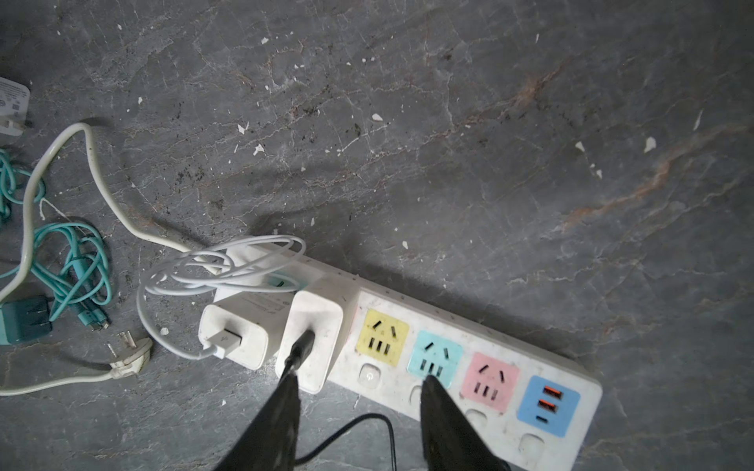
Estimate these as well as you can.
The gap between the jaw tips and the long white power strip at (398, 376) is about 12.4 cm.
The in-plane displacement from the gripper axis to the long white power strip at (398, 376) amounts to 2.6 cm right and 9.5 cm down.
